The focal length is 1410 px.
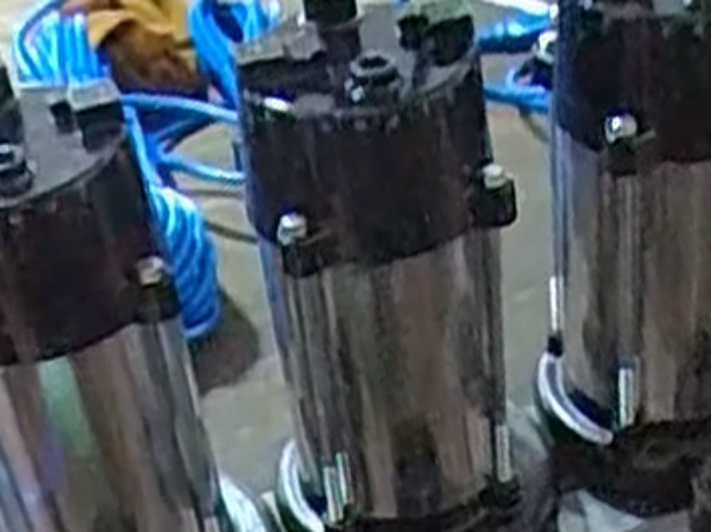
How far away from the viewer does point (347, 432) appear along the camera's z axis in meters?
0.587

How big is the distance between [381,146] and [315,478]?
16.5 cm

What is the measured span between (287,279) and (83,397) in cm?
8.8

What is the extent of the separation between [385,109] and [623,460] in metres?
0.216

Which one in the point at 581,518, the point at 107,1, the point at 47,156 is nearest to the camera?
the point at 47,156

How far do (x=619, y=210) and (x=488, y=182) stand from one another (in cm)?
8.3

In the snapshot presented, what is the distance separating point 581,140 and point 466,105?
0.089m

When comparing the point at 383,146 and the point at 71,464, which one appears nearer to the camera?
the point at 383,146

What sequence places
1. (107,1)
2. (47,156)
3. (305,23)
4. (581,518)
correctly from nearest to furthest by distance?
(47,156) → (305,23) → (581,518) → (107,1)

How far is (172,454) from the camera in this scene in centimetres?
57.9

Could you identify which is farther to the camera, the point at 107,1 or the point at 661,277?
the point at 107,1

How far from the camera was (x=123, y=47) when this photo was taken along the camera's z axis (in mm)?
1016

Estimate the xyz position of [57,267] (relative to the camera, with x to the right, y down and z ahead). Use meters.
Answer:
(-0.102, 0.000, 0.487)

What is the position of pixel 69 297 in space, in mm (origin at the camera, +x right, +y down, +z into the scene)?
(-99, 11, 491)

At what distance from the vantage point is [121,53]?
1.006 metres

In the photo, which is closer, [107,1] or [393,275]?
[393,275]

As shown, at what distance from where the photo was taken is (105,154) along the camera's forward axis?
1.596 feet

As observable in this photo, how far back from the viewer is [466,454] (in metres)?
0.604

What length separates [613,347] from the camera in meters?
0.622

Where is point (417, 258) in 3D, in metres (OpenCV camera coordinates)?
(0.023, -0.003, 0.524)

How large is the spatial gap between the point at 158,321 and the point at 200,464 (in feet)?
0.413

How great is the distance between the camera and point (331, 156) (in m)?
0.494

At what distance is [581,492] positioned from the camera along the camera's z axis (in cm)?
63.2
